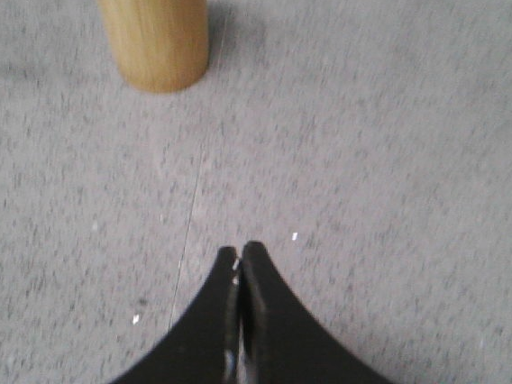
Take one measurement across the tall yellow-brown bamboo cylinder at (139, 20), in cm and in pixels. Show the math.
True size ≈ 7.4 cm
Opposite edges: (103, 22), (206, 19)
Size in the image = √((206 − 103)² + (22 − 19)²) = 103 px
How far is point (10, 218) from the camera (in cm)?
29.8
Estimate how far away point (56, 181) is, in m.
0.315
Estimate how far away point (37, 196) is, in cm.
30.8
